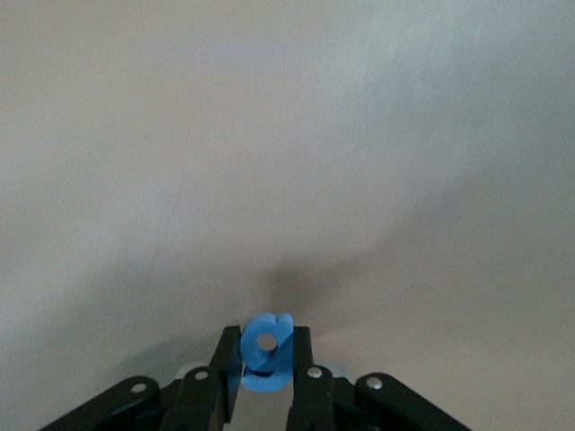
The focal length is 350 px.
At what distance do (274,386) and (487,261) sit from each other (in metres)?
0.128

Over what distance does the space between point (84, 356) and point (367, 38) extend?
237 millimetres

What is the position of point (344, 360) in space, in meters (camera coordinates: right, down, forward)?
(0.031, 0.081, 0.194)

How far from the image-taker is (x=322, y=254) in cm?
18.9

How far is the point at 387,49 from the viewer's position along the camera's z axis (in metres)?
0.177

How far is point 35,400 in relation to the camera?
20.6 centimetres

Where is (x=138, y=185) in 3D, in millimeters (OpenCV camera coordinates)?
(-82, -17, 189)

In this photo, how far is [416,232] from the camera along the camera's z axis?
7.30 inches

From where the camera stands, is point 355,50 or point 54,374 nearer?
point 355,50

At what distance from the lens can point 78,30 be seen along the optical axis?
18.3cm

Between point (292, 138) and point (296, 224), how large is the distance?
0.046m

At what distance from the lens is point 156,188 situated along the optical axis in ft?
0.620

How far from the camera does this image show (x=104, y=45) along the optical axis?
0.601 feet

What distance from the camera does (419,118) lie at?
0.589 feet

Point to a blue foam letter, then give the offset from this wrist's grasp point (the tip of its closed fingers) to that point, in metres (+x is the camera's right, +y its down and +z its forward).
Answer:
[267,354], offset (0.001, -0.001, -0.016)

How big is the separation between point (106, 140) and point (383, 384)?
17.8cm
